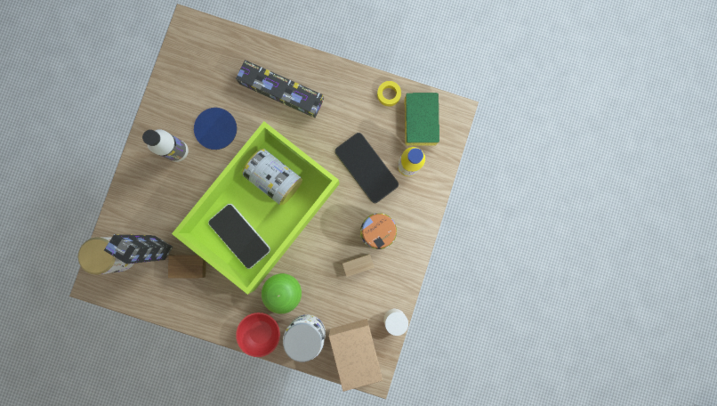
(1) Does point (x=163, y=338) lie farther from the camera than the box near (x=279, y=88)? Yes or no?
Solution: Yes
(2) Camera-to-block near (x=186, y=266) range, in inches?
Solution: 43.2 in
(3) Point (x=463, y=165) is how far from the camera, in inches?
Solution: 73.0 in
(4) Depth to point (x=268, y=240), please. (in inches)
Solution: 44.3 in
